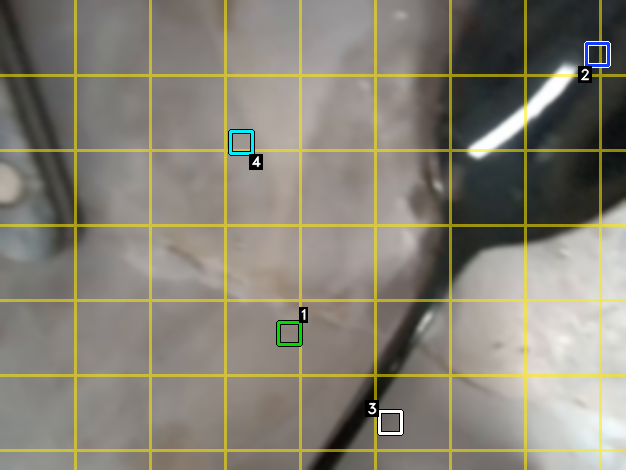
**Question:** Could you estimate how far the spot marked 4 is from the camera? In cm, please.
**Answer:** It's about 8.4 cm away.

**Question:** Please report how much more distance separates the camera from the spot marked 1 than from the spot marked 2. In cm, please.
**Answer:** Close to 2.6 cm.

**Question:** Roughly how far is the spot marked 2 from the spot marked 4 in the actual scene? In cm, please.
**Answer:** approx 5.6 cm

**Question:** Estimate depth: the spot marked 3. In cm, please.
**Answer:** 9.0 cm.

